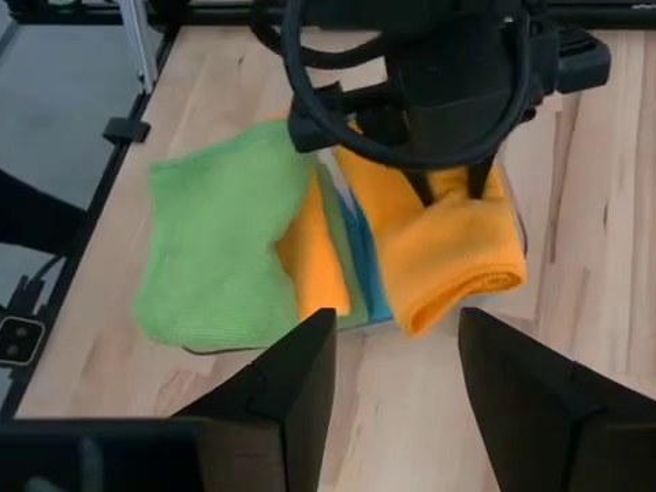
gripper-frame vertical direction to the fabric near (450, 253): down
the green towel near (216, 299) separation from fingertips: 0.21m
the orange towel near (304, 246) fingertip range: 0.22m
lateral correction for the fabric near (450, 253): 0.05m to the right
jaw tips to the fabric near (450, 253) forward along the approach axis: 0.17m
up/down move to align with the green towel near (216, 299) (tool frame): 0.08m down
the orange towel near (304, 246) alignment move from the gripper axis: 0.05m to the left, 0.05m down
